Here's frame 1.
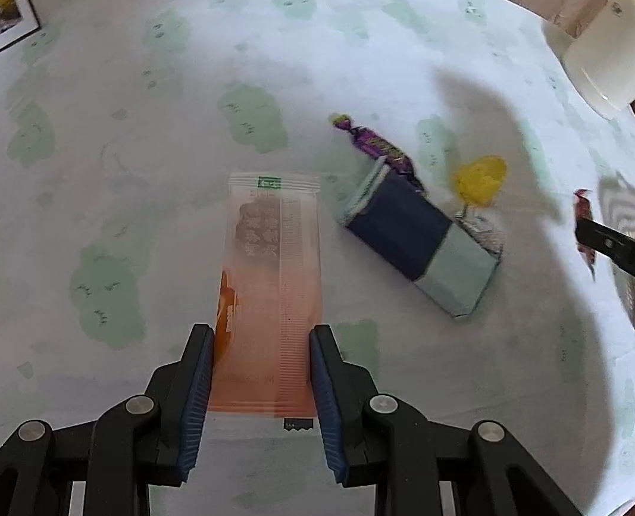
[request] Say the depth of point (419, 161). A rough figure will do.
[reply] approximately 278 millimeters
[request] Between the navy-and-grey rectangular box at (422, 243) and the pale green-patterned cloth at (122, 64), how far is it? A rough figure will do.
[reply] approximately 281 millimeters
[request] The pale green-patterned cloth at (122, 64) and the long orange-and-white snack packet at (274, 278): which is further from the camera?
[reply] the pale green-patterned cloth
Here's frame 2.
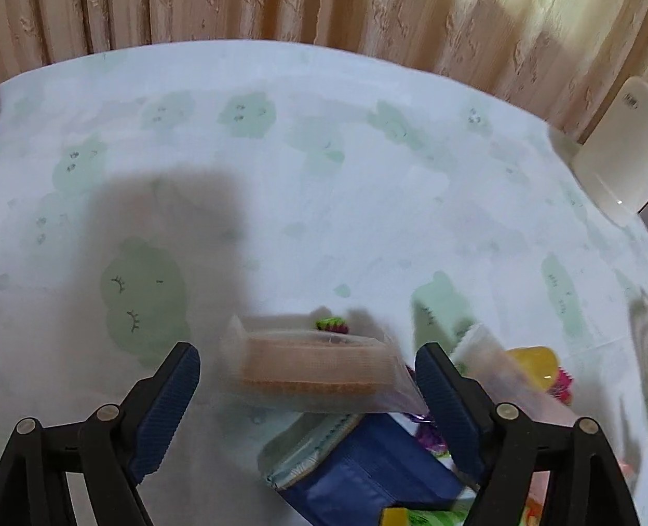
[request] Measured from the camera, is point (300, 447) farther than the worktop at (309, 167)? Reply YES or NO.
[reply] NO
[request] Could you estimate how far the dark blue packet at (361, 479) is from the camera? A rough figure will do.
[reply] approximately 99 millimeters
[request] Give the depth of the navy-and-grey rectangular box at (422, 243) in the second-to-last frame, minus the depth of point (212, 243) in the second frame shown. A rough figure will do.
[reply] 83 millimeters
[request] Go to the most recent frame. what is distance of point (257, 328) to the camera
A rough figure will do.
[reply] approximately 139 millimeters
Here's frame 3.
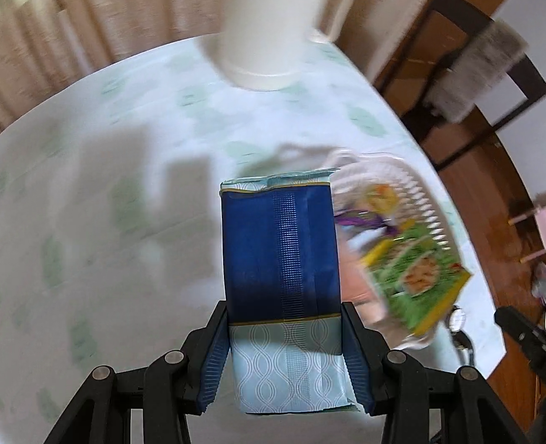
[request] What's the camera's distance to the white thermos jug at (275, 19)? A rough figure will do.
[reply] approximately 227 millimeters
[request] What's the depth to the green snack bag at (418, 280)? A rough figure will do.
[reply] approximately 197 millimeters
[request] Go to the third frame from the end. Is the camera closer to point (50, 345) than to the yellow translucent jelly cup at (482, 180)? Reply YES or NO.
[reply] YES
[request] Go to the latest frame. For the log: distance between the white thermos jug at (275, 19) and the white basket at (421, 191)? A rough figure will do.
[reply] approximately 250 millimeters
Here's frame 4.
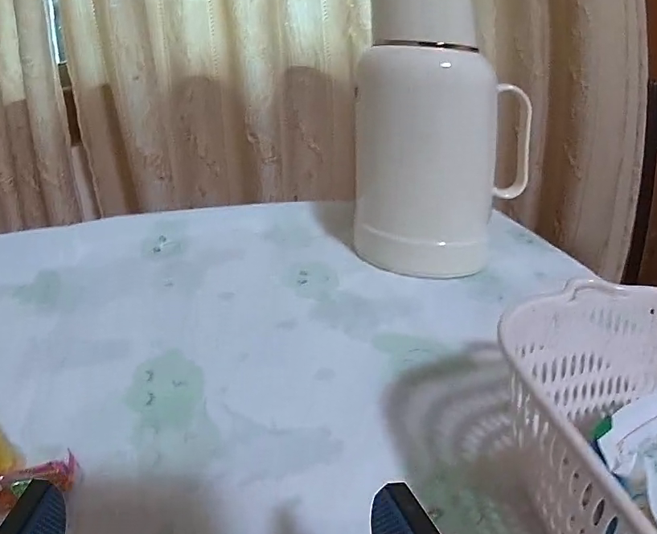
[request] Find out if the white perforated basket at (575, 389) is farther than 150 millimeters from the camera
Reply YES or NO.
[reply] YES
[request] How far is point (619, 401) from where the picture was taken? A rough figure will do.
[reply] approximately 230 millimeters
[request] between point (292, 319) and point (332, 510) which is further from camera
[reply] point (292, 319)
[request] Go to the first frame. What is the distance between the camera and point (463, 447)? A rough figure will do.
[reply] approximately 70 millimeters
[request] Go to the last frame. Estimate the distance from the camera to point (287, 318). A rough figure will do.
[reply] approximately 330 millimeters
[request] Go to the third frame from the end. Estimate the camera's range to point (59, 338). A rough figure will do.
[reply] approximately 112 millimeters
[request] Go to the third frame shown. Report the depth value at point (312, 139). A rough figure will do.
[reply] approximately 310 millimeters
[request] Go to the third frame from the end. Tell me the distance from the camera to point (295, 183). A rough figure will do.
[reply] approximately 192 millimeters
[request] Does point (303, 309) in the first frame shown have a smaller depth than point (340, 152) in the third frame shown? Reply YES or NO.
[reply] YES
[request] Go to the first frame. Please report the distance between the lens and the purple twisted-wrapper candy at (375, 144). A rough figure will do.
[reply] approximately 261 millimeters
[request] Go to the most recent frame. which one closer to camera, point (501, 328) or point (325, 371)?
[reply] point (501, 328)
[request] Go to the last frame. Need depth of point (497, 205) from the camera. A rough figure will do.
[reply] approximately 1120 millimeters
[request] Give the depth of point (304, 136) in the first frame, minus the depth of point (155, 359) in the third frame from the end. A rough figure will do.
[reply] 140 millimeters
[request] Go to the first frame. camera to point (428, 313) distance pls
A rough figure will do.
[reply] approximately 245 millimeters
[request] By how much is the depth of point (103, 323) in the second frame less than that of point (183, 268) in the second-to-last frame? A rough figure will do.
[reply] 117 millimeters
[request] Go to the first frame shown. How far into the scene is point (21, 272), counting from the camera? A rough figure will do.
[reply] approximately 189 millimeters
